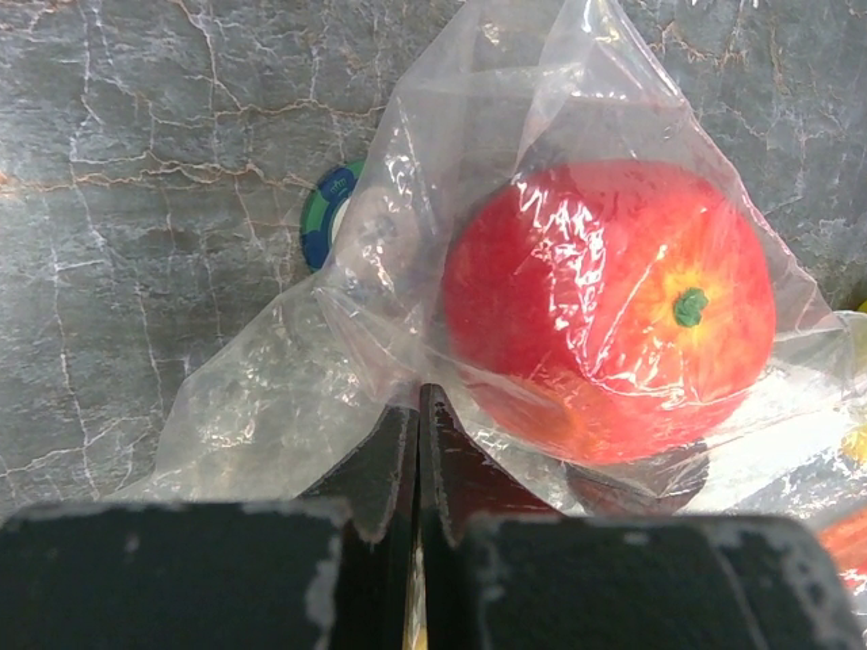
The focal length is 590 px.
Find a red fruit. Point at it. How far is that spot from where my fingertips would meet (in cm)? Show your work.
Where the fingertips would meet: pixel (419, 400), depth ≈ 14.9 cm
Red fruit: pixel (607, 294), depth ≈ 13.0 cm
Forward = object depth − fingertip depth = 13.0 − 14.9 = -1.9 cm
Right of the fingertips ≈ 4.2 cm
Down from the fingertips ≈ -2.6 cm
Distance = √(forward² + right² + down²) = √((-1.9)² + 4.2² + (-2.6)²) = 5.3 cm
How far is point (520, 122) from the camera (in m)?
0.17
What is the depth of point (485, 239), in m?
0.14
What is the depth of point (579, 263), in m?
0.13
